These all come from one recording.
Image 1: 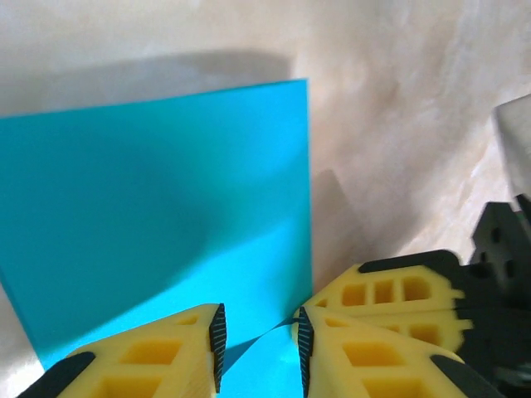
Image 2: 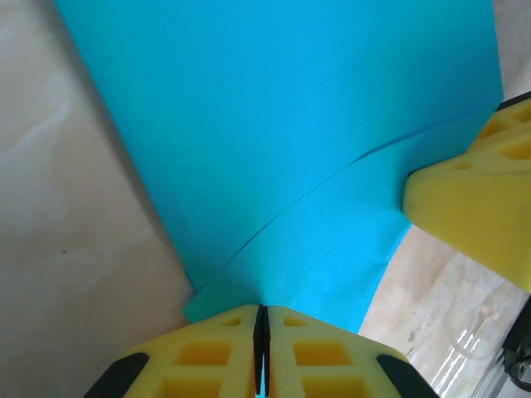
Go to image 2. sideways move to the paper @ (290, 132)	Right by 0.7 cm
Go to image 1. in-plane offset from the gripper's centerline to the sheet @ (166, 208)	Left by 2.8 cm and up by 2.9 cm
